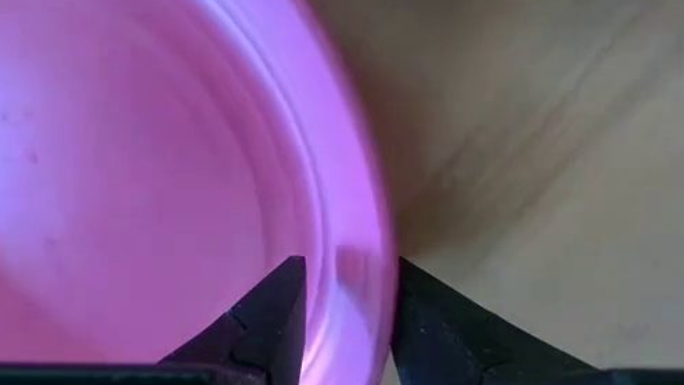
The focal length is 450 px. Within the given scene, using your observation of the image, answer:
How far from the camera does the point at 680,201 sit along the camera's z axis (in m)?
0.10

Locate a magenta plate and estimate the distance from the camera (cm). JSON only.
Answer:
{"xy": [72, 154], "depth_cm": 11.2}

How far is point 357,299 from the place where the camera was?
0.342 feet

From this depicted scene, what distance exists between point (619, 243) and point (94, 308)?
0.456 feet

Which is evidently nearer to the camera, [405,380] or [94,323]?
[405,380]

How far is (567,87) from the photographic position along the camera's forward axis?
0.305ft

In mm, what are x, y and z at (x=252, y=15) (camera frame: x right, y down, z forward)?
(-19, -37, 92)

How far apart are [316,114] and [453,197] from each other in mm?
37

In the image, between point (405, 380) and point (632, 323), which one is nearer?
point (405, 380)

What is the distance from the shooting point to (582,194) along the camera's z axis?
0.330ft

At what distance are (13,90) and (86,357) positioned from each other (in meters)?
0.08

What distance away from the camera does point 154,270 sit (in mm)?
121

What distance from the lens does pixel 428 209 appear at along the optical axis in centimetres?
10.8

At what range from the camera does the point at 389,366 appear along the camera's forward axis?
0.13 m

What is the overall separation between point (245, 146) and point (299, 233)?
2.5 cm

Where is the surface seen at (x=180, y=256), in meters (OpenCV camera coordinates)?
(-0.044, 0.018, 0.119)

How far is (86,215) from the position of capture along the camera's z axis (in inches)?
4.65

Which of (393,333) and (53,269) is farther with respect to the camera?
(53,269)
